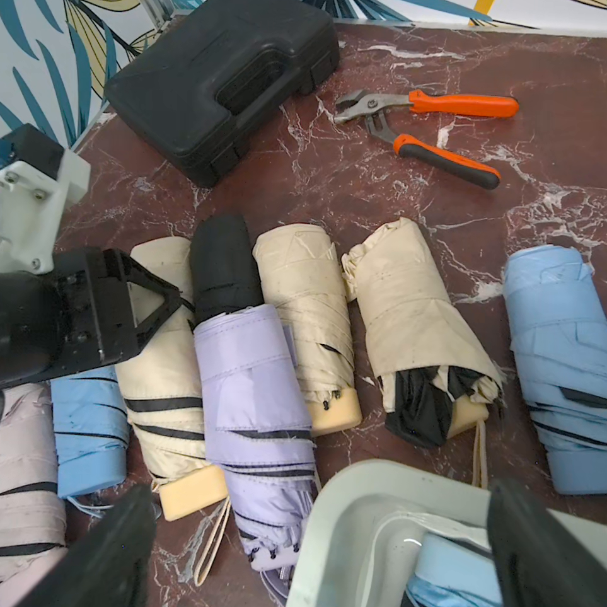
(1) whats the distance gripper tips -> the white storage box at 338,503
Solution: about 9.5 centimeters
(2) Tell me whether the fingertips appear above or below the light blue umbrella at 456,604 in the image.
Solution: above
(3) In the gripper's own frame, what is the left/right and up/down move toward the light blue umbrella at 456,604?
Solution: 7.3 centimeters to the right, 17.6 centimeters down
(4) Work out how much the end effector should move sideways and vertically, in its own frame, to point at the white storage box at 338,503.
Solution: 0.5 centimeters to the right, 7.7 centimeters down
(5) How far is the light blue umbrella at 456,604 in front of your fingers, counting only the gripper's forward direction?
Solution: about 7.0 centimeters
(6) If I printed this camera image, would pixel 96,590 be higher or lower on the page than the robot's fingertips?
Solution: lower
